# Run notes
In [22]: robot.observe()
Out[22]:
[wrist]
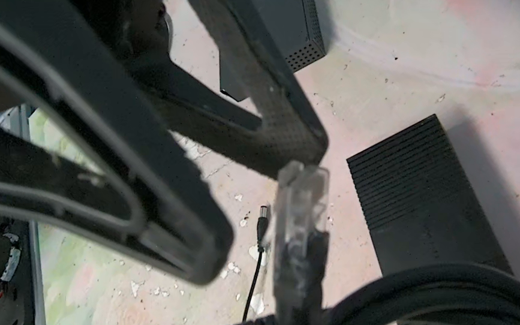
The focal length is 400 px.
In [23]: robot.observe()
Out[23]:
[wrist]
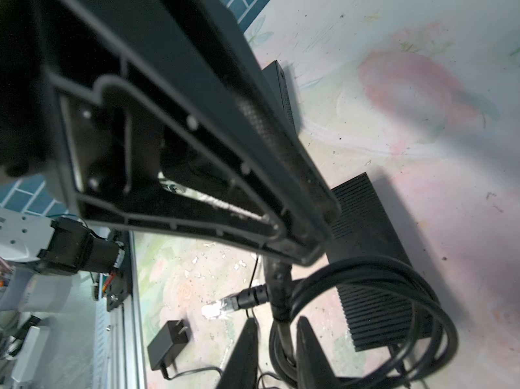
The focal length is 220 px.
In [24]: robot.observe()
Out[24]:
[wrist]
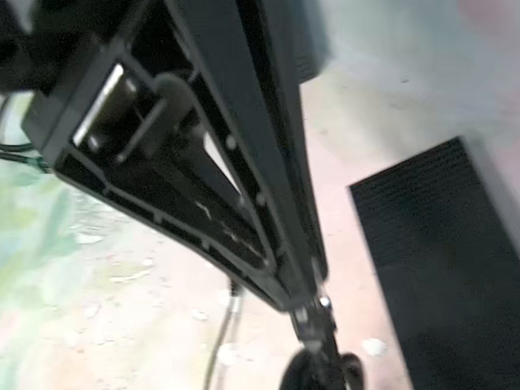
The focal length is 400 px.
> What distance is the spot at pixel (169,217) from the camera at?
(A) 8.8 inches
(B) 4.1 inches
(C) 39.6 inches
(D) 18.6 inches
B
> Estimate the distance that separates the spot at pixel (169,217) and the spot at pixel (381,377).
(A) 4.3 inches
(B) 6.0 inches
B
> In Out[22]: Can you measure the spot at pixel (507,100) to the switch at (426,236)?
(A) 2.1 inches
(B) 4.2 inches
B
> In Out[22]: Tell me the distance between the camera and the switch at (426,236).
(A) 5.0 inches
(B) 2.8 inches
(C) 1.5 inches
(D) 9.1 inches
D
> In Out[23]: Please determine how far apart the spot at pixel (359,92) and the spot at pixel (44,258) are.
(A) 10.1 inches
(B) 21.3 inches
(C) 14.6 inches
B
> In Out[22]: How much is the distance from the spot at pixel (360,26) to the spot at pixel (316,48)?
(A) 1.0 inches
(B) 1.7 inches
B
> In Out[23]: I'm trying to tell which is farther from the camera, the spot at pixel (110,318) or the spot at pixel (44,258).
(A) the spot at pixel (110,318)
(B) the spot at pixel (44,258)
A
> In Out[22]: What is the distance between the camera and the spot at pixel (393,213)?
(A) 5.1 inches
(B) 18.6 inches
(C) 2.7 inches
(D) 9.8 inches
D
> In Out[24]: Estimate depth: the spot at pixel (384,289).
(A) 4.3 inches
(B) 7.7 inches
B
